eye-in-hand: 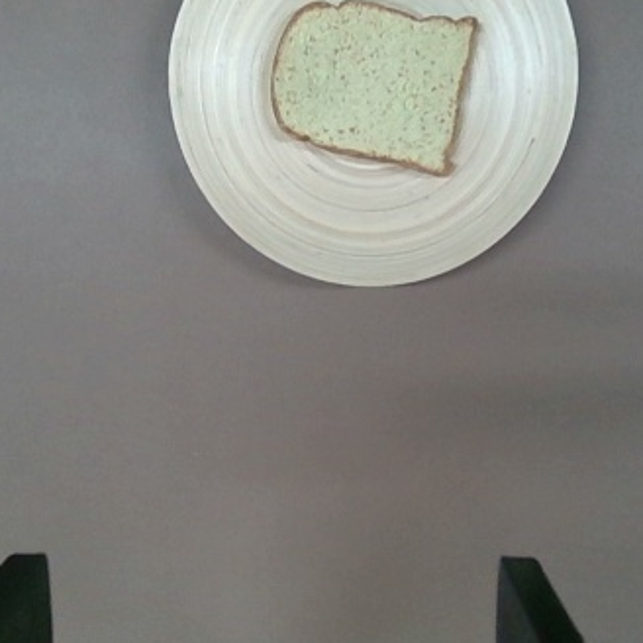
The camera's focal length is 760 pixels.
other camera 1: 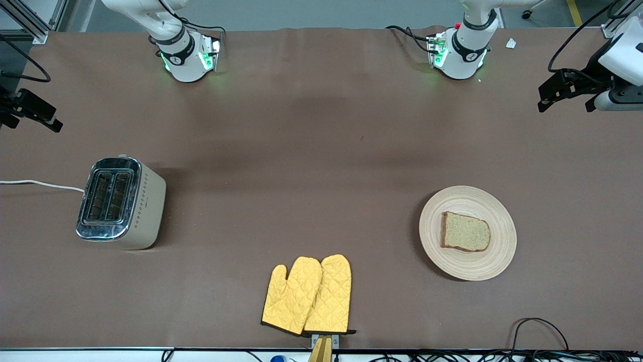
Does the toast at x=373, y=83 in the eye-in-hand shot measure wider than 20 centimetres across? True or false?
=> false
